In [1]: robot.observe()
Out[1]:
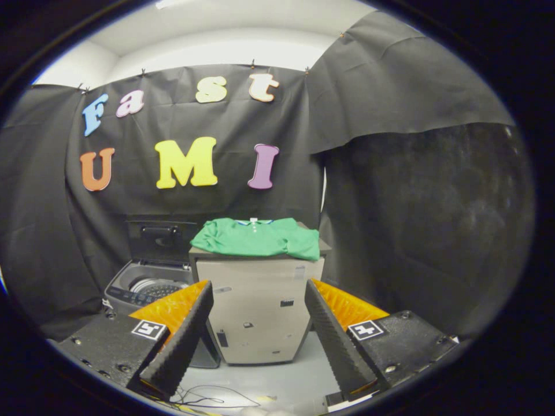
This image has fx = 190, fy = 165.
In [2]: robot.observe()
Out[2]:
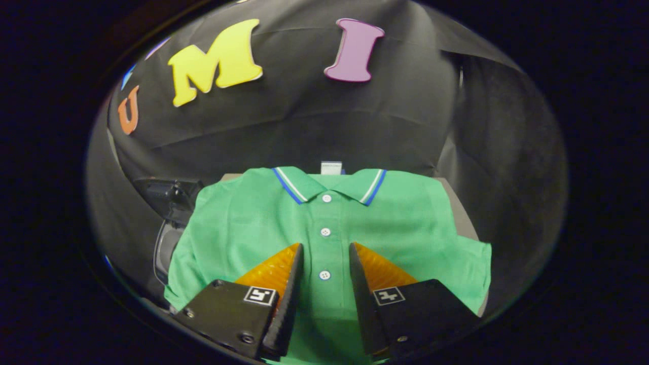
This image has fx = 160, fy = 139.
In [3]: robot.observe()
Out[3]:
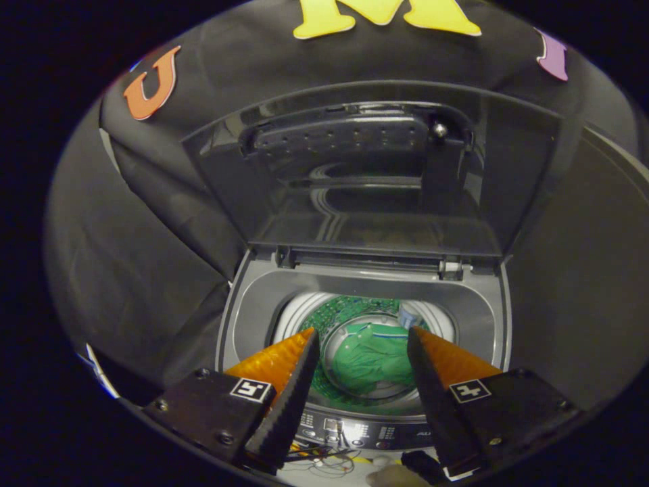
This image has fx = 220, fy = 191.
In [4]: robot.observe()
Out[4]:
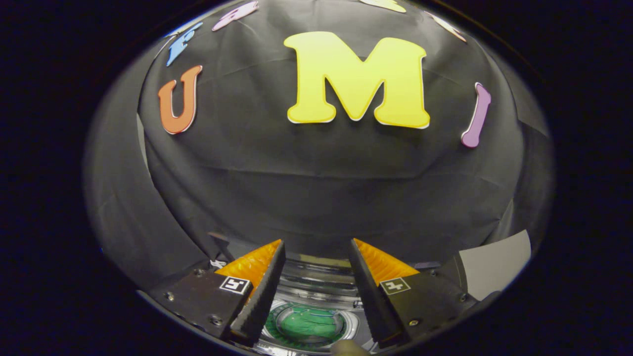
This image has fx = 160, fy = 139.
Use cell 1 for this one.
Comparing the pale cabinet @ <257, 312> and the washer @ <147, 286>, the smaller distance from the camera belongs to the pale cabinet.
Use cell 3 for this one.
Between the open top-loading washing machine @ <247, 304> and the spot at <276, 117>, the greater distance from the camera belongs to the open top-loading washing machine @ <247, 304>.
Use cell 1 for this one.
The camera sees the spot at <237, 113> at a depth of 92 cm.
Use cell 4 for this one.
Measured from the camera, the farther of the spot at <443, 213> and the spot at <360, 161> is the spot at <443, 213>.
